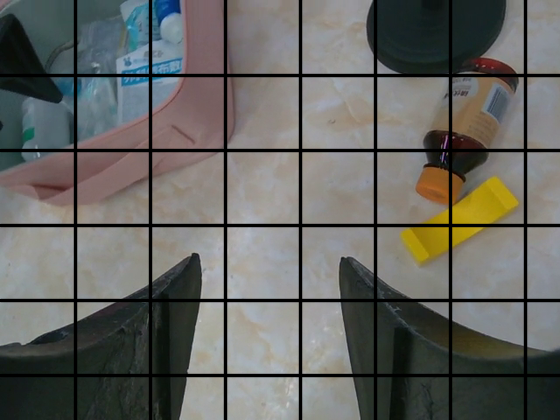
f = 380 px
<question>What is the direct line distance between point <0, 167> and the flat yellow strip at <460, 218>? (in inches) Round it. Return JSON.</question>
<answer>{"answer_in": 17}</answer>
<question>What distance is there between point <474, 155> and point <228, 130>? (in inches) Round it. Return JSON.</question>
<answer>{"answer_in": 8}</answer>
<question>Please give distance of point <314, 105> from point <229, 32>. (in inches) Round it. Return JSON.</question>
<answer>{"answer_in": 6}</answer>
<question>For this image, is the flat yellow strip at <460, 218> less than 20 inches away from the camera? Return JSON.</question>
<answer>{"answer": true}</answer>
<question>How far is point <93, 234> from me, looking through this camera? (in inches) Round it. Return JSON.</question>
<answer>{"answer_in": 15}</answer>
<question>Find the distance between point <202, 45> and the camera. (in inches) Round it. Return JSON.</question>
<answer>{"answer_in": 13}</answer>
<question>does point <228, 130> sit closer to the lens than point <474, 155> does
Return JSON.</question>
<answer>{"answer": false}</answer>
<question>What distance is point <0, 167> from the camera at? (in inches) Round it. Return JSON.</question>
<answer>{"answer_in": 15}</answer>
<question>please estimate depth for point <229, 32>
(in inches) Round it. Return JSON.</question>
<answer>{"answer_in": 16}</answer>
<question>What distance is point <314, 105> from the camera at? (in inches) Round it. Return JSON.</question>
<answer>{"answer_in": 14}</answer>
